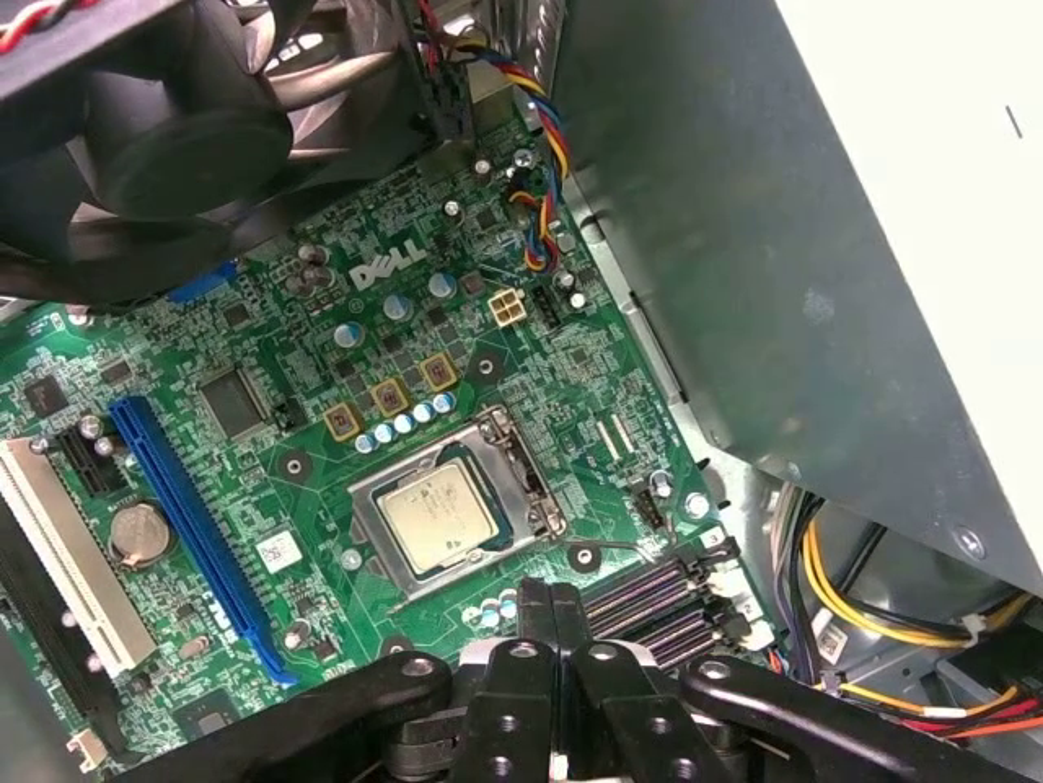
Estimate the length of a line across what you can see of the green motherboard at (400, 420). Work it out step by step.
Real span ≈ 20.1 cm
Opposite edges: (96, 541), (628, 331)
Span in the image = √((628 − 96)² + (541 − 331)²) = 572 px
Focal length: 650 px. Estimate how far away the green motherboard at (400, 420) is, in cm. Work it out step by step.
Distance from the camera = focal length × real span / span in the image = 650 × 20.1 / 572 = 22.8 cm
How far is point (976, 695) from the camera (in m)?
0.217
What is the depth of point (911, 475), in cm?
10.5
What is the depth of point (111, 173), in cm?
10.9
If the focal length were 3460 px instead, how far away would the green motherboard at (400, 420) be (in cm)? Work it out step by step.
Distance from the camera = focal length × real span / span in the image = 3460 × 20.1 / 572 = 121.6 cm
